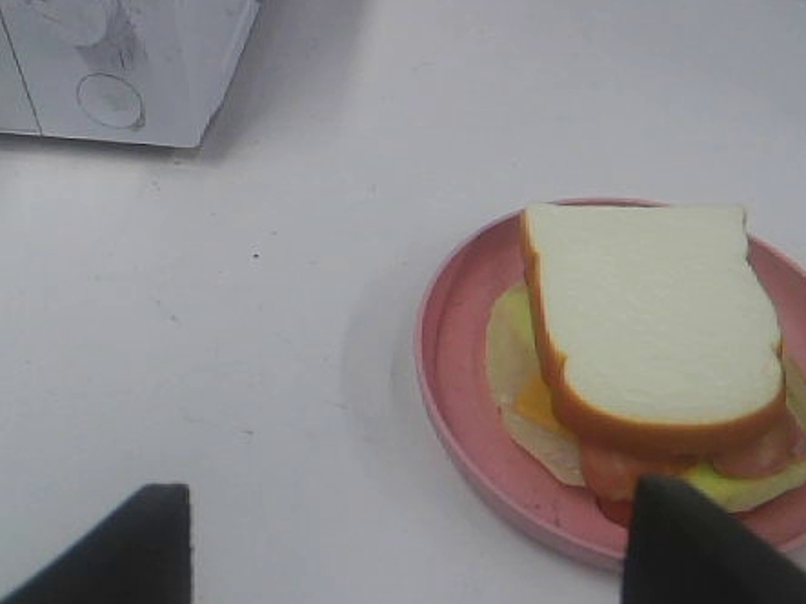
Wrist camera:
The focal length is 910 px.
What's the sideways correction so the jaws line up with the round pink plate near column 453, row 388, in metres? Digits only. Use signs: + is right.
+0.028
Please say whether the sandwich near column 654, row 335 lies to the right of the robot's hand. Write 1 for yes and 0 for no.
1
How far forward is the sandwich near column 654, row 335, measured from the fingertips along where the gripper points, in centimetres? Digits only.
26.1
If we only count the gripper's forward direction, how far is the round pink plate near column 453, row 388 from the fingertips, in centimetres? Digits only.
28.6
